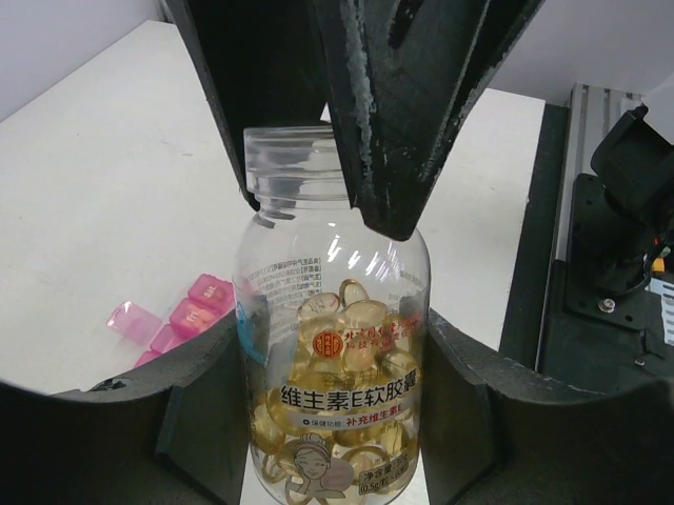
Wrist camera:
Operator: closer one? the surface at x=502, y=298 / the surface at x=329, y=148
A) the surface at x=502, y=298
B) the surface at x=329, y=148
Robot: B)
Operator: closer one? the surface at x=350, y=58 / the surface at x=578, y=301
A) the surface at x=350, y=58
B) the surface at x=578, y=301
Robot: A)
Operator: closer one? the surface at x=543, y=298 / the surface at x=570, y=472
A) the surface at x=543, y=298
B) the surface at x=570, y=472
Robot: B)
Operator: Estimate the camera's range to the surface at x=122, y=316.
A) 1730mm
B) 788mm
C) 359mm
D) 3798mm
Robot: C)
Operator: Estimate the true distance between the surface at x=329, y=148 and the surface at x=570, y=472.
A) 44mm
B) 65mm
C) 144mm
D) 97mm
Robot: B)
